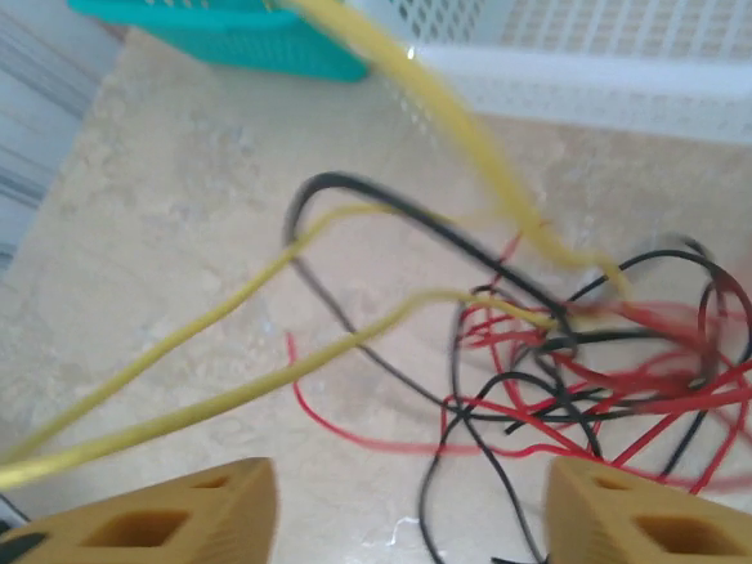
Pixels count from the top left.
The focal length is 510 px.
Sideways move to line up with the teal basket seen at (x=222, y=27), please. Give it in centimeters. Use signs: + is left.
12
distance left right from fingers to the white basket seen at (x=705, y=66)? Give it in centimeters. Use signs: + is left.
-11
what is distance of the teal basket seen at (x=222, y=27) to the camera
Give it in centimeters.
31
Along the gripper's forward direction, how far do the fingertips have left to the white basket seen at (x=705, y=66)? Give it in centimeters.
15
